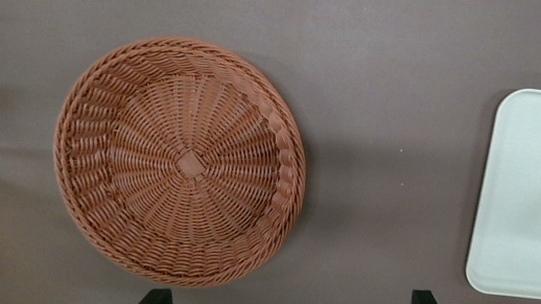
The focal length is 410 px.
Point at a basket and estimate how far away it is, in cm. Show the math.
Position in the image: (180, 153)
Opposite edges: (55, 162), (304, 162)
Size in pixels = 304 - 55 = 249 px
Actual size ≈ 29.0 cm
Depth = focal length · actual size / size in pixels = 410 · 29.0 / 249 = 47.8 cm
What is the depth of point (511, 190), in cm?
50.4
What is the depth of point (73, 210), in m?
0.480
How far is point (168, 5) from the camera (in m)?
0.474
